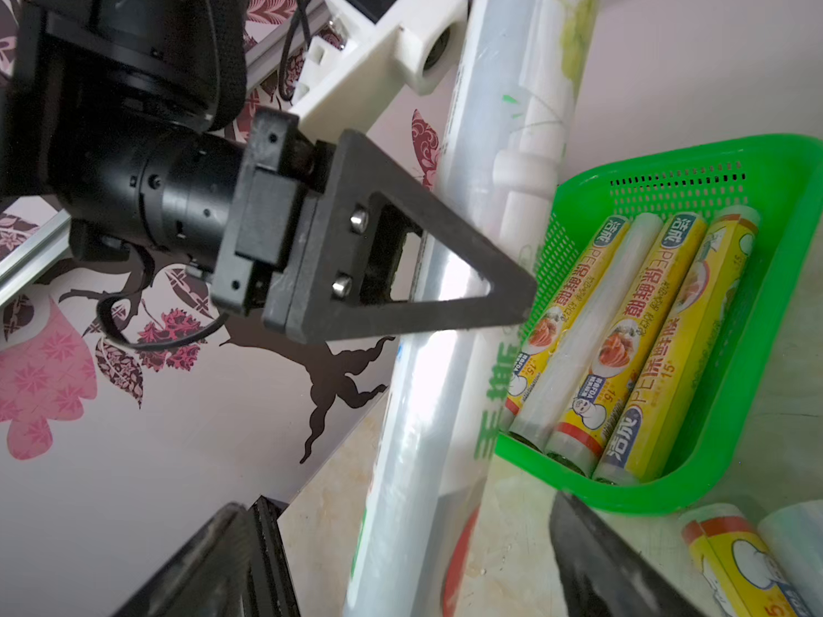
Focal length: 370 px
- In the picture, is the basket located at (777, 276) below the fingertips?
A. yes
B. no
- B
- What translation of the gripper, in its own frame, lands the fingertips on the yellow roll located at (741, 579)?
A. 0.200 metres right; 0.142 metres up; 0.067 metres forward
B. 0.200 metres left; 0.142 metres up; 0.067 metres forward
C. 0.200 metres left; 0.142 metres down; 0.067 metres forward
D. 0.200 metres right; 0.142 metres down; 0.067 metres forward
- D
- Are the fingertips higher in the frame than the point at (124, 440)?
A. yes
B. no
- B
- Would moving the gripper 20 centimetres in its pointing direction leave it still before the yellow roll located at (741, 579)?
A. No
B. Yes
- A
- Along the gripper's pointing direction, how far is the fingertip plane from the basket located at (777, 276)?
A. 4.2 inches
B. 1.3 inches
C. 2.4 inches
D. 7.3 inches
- D
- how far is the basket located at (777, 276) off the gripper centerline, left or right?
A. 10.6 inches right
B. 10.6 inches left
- A
